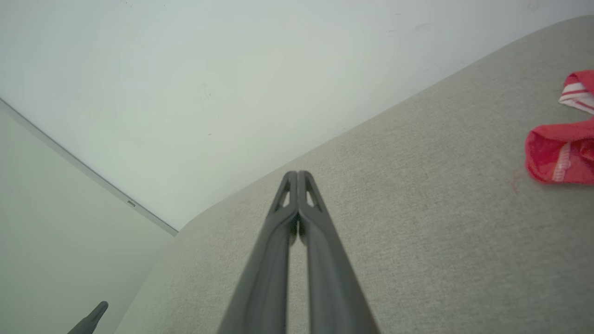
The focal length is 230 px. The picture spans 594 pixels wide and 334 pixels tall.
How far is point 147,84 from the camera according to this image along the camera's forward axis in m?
0.70

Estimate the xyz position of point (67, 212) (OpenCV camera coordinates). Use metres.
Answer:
(-0.894, 0.193, 0.847)

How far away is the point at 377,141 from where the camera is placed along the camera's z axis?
0.38m

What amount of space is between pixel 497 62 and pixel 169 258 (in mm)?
829

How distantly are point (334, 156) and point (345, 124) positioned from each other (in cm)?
25.8

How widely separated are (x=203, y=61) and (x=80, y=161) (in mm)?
809

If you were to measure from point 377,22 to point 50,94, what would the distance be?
109.6 centimetres

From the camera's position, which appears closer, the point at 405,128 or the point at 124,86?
the point at 405,128

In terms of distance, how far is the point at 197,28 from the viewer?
0.59 meters

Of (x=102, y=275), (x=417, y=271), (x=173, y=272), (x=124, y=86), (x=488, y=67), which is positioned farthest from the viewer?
(x=102, y=275)

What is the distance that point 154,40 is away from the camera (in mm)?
624

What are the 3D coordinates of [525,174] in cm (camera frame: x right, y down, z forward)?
(20.9, 1.0, 19.8)

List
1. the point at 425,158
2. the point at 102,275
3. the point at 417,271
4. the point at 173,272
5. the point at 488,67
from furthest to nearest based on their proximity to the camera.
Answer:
the point at 102,275, the point at 173,272, the point at 488,67, the point at 425,158, the point at 417,271

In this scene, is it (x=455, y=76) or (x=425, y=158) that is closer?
(x=425, y=158)

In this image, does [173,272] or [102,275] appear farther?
[102,275]

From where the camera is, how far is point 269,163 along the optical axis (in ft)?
2.59

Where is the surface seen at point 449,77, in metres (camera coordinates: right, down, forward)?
(0.280, -0.156, 0.405)

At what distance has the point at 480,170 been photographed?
0.23m

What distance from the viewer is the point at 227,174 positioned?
85.3cm

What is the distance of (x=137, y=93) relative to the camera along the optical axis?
0.72m

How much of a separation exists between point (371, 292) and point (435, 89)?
1.200ft

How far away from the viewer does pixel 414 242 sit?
0.718 feet

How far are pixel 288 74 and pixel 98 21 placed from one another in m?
0.56
